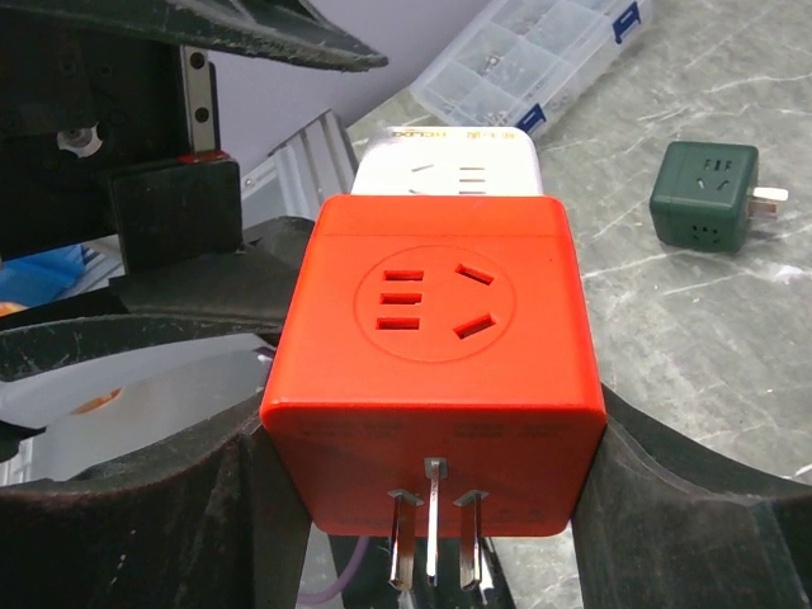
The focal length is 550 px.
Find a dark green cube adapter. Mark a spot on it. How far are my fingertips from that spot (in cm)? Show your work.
Where the fingertips would meet: pixel (444, 371), depth ≈ 14.9 cm
Dark green cube adapter: pixel (707, 202), depth ≈ 35.1 cm
Forward = object depth − fingertip depth = 35.1 − 14.9 = 20.2 cm
Right of the fingertips ≈ 16.1 cm
Down from the fingertips ≈ -8.2 cm
Straight-line distance = √(forward² + right² + down²) = √(20.2² + 16.1² + (-8.2)²) = 27.1 cm
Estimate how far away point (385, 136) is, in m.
0.171
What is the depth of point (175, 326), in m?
0.196
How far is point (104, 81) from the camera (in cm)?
18.4
